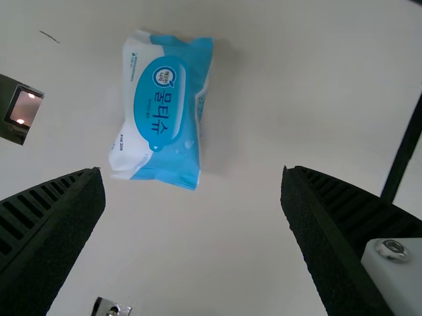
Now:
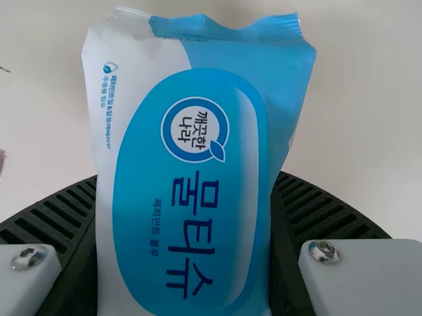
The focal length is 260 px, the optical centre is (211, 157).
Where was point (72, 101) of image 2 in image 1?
[94, 66]
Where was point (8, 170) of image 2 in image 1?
[41, 105]
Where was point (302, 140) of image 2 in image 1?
[241, 115]
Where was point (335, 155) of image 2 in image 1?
[261, 129]
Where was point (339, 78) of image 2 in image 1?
[270, 79]
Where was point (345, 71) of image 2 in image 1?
[273, 76]
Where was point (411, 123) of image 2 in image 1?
[312, 115]
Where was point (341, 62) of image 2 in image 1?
[271, 70]
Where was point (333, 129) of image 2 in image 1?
[262, 111]
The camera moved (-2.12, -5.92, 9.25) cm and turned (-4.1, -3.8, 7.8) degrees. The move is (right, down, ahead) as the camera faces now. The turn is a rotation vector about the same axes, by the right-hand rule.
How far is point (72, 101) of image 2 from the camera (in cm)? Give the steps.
Match in image 1: (94, 66)
Lens distortion: small
Without the rotation = (94, 66) rotated by (4.1, 3.8, -7.8) degrees = (99, 63)
Disparity in y = 63 - 101 = -38 px
Pixels from centre = 63 - 157 = -94 px
Depth = (focal length × move down - pixels from centre × move ahead) / disparity = (260 × (-5.92) - (-94) × 9.25) / (-38) = (-1539.2 - (-869.5)) / (-38) = -669.7 / (-38) = 17.6 cm
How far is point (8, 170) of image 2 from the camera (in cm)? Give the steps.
Match in image 1: (41, 105)
Lens distortion: small
Without the rotation = (41, 105) rotated by (4.1, 3.8, -7.8) degrees = (56, 110)
Disparity in y = 110 - 170 = -60 px
Pixels from centre = 110 - 157 = -47 px
Depth = (focal length × move down - pixels from centre × move ahead) / disparity = (260 × (-5.92) - (-47) × 9.25) / (-60) = (-1539.2 - (-434.75)) / (-60) = -1104.45 / (-60) = 18.4 cm
